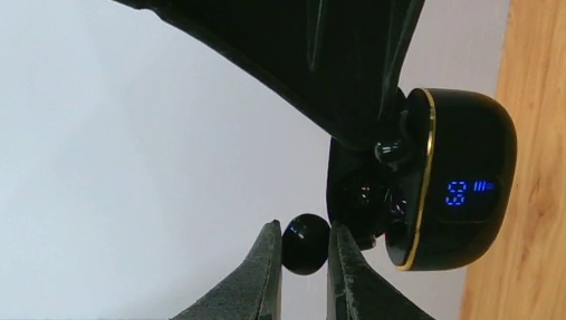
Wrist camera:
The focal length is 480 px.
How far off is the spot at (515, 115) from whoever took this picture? 63.8 cm.
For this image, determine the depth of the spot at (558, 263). 50.3 cm.
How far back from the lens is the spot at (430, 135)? 12.3 cm.
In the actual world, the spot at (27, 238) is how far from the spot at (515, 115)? 67.4 cm.
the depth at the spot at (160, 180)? 66.6 cm.
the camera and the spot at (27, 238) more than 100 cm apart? No.
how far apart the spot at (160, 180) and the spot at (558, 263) 50.1 cm.
